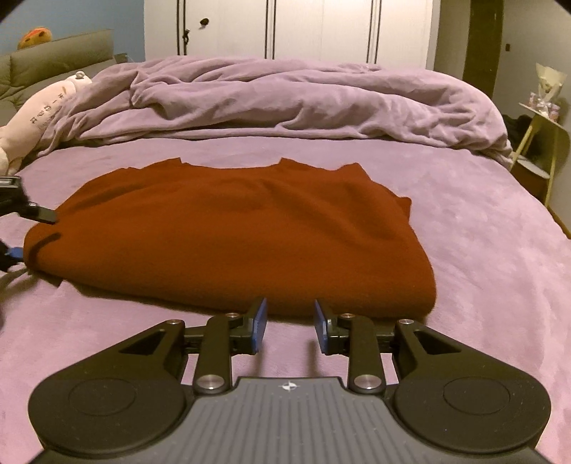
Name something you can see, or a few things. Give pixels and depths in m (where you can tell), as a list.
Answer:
- small side table (533, 169)
- heaped purple blanket (286, 104): 0.513 m
- brown sweater (232, 236)
- plush toy (39, 114)
- purple bed sheet (482, 257): 0.245 m

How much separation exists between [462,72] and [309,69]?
3.23 meters

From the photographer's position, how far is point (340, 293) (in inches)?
7.20

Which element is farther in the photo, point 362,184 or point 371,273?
point 362,184

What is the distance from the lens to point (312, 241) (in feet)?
0.75

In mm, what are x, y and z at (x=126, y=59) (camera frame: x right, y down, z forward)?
(-1394, -1560, 1566)

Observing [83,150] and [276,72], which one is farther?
[276,72]

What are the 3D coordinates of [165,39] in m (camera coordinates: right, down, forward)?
(-1.096, -1.805, 1.678)

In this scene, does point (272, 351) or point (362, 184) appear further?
point (362, 184)

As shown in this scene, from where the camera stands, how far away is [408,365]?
0.220 ft

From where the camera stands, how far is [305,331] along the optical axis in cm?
18.5

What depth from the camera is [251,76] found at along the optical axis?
75.1 centimetres

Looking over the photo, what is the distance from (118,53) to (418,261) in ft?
8.35

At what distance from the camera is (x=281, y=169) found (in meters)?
0.38

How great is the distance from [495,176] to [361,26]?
1766 millimetres

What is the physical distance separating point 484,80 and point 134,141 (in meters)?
3.40

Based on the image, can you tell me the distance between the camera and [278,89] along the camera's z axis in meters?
0.52

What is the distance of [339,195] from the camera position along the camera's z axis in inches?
12.12
